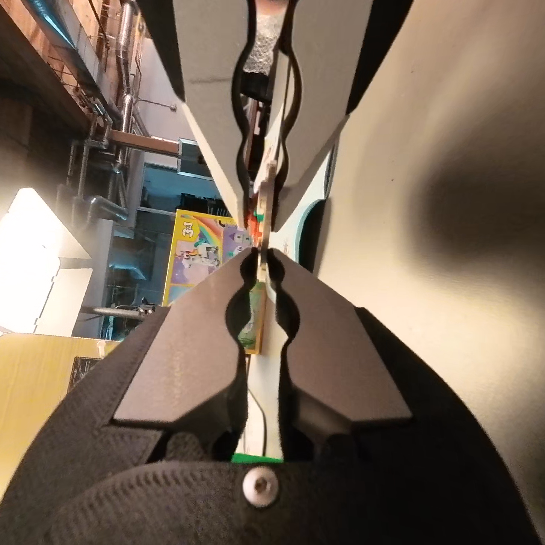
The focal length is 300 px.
What is the depth value of point x=399, y=276, in centimeters?
14.8

Next: depth of point x=17, y=39 minus depth of point x=258, y=335. Answer in centimeters.
243.4

Where along the depth axis is point x=280, y=456, counting from the camera, in centimeters?
27.9

